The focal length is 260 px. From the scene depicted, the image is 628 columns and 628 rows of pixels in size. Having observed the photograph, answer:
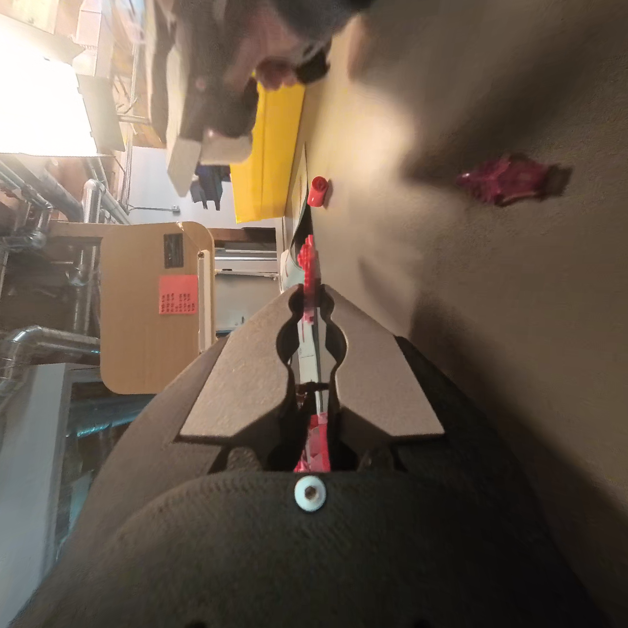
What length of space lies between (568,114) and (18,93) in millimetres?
1016

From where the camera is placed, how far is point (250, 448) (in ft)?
0.20

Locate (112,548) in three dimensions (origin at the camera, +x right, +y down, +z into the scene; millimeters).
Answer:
(-34, 39, 44)

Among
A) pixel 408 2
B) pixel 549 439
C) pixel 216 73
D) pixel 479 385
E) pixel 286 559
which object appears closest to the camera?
pixel 286 559

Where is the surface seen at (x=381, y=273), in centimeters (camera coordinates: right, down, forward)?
(3.9, -2.4, 15.3)

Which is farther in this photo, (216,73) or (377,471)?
(216,73)

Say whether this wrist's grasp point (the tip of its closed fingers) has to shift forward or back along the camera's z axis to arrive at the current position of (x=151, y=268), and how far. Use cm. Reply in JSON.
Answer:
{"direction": "forward", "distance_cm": 37.8}

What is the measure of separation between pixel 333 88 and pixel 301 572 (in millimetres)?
302

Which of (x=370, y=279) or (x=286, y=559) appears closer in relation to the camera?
(x=286, y=559)

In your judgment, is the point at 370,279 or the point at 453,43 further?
the point at 370,279

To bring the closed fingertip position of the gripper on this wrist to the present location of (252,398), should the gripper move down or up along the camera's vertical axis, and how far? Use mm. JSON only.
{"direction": "down", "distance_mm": 39}

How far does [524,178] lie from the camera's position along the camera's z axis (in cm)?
6.9

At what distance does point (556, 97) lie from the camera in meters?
0.07

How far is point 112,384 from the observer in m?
0.53

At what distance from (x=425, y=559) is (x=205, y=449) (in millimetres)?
48

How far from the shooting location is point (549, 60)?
0.216 ft

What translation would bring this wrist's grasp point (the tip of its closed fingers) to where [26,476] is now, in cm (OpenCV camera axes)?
(-236.4, 135.2, 201.3)

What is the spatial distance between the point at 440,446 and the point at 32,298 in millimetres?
4091

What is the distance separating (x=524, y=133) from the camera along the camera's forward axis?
0.07 meters

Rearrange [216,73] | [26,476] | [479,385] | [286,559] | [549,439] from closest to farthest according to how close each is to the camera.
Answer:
1. [286,559]
2. [549,439]
3. [479,385]
4. [216,73]
5. [26,476]

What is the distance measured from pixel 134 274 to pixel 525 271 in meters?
0.63

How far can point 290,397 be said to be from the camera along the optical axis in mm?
74

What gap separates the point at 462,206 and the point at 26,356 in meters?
3.34

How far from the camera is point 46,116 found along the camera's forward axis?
65.8cm

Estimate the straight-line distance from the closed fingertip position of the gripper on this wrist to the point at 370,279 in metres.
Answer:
0.04

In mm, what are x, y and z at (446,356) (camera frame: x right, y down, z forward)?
(52, 17, 104)

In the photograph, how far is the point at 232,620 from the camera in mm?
37
